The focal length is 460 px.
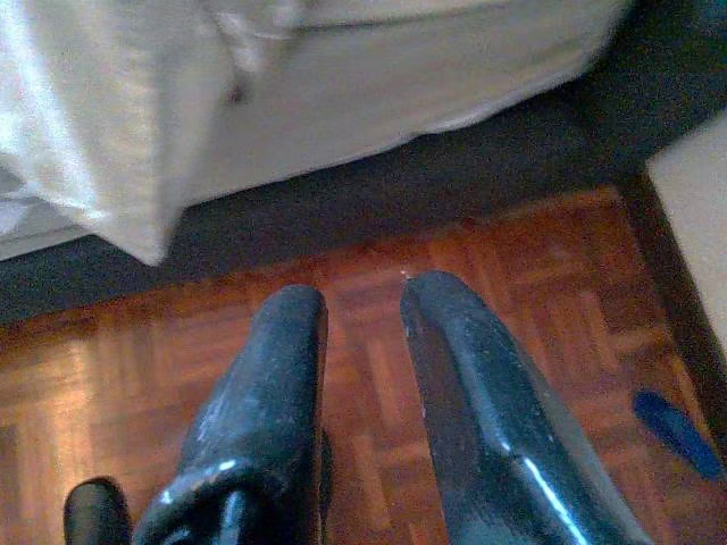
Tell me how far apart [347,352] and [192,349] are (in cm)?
24.3

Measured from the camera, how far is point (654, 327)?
29.05 inches

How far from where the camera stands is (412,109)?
44.0cm

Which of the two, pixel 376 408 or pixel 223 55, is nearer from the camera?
pixel 223 55

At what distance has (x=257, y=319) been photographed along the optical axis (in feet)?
0.251

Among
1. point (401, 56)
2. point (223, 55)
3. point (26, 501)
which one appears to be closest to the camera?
point (223, 55)

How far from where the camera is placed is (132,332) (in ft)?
2.364

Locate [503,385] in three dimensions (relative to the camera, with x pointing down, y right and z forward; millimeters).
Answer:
(16, 19, 61)

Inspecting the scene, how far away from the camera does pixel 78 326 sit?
722 millimetres

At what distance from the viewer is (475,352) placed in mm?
66

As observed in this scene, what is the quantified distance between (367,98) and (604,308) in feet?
1.858

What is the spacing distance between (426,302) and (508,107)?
0.482m

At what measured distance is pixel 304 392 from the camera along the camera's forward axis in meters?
0.064

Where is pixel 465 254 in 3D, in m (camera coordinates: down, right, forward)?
(-0.020, 0.170, 0.760)

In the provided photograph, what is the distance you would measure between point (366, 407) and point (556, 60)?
0.523m

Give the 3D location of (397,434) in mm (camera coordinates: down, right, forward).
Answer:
(254, 52, 693)

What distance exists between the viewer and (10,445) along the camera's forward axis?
69.2cm

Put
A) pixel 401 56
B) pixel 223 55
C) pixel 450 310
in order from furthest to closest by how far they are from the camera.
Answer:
pixel 401 56
pixel 223 55
pixel 450 310

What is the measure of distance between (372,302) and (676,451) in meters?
0.528

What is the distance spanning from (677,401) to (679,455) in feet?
0.271

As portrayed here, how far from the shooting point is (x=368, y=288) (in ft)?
2.429

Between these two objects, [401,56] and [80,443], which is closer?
[401,56]

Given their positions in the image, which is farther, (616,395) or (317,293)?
(616,395)
